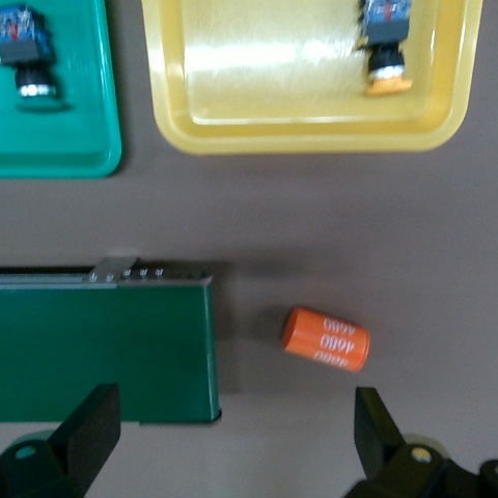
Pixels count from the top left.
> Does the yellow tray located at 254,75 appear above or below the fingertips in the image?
Above.
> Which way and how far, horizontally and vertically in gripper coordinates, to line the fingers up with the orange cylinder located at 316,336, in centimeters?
6.3 centimeters right, then 5.3 centimeters down.
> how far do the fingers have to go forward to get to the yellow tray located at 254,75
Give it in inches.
Roughly 8.4 inches.
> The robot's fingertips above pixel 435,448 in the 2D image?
Yes.
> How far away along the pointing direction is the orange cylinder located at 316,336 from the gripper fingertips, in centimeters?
Roughly 23.2 centimeters.
